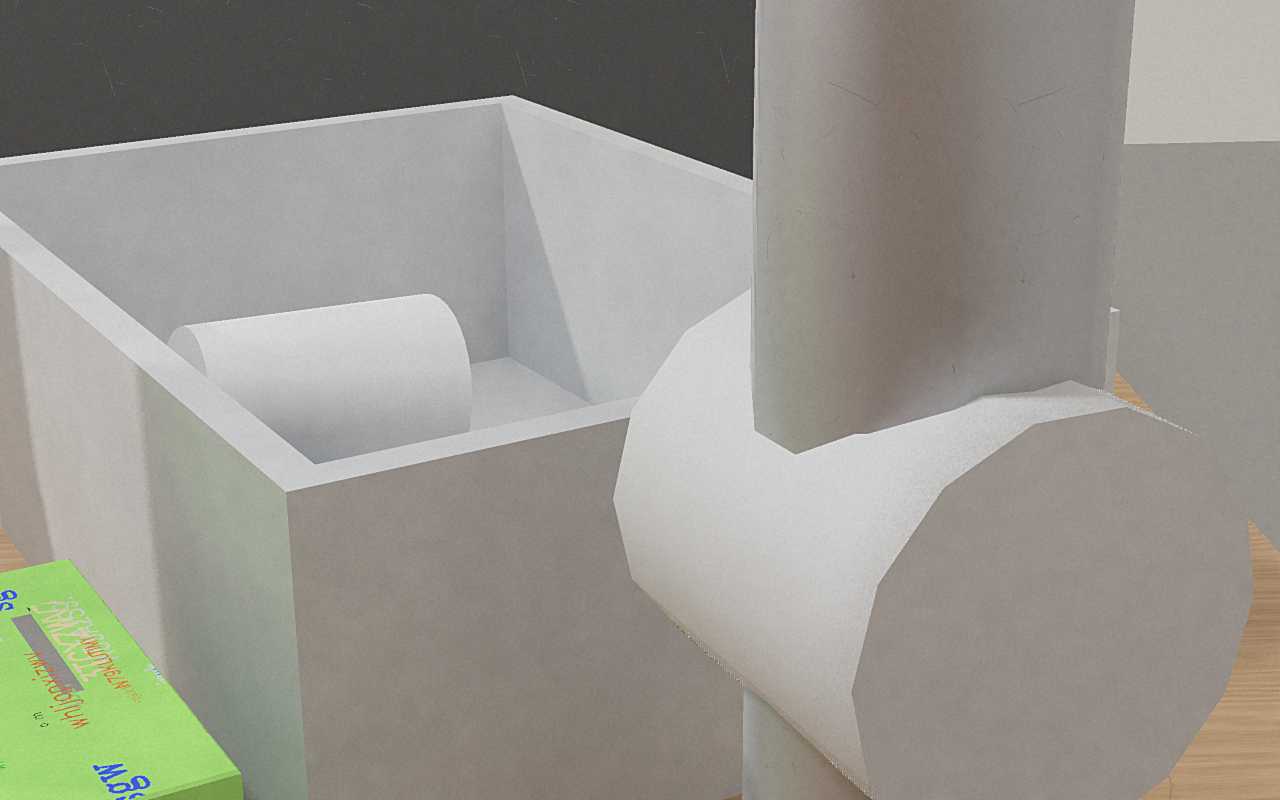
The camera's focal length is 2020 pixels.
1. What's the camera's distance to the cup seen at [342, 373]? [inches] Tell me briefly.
25.2 inches.
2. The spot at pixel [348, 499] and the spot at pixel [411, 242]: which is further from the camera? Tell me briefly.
It would be the spot at pixel [411, 242].
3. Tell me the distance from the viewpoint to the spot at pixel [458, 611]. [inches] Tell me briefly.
19.6 inches.
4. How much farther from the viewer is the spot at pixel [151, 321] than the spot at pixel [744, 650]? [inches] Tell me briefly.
Around 16.8 inches, I think.
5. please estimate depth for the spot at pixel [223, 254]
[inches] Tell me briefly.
32.8 inches, roughly.
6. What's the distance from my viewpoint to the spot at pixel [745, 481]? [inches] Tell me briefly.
15.5 inches.
